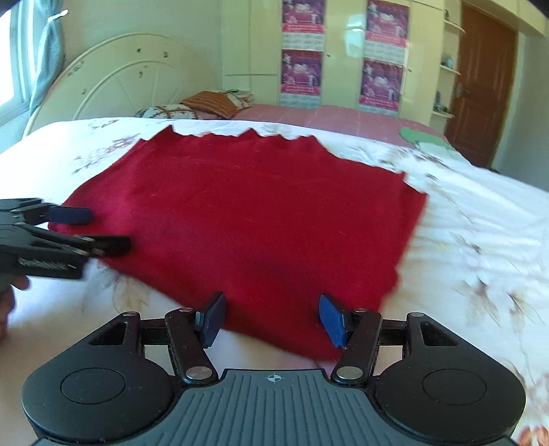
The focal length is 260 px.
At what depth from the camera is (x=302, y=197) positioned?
223 mm

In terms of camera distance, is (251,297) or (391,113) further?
(391,113)

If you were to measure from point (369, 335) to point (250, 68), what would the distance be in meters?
2.528

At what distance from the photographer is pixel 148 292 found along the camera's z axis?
0.535 ft

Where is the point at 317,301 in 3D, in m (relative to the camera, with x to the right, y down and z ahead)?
(0.024, 0.035, 0.138)

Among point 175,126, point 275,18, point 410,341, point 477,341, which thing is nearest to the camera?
point 410,341

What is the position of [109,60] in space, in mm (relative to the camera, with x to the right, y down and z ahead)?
(-853, -910, 865)

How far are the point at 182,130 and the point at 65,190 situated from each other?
236 mm

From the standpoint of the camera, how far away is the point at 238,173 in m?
0.254

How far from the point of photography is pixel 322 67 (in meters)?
1.866

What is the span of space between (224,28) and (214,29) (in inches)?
5.44

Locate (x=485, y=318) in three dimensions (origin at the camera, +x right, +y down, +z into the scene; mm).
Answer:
(160, 61, 139)

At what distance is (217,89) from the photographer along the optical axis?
2.051m

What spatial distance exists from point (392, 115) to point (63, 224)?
8.020ft

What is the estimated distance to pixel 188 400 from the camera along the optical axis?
0.046 meters

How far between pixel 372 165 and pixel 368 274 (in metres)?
0.186

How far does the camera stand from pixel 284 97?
83.59 inches

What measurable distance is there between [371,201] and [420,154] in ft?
0.711

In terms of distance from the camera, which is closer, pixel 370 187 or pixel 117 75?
pixel 370 187

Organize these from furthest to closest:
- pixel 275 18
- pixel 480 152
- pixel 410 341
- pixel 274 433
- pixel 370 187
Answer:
1. pixel 480 152
2. pixel 275 18
3. pixel 370 187
4. pixel 410 341
5. pixel 274 433

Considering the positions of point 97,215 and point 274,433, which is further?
point 97,215

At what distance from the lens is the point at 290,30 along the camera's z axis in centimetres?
169.1

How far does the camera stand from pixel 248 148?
321 mm
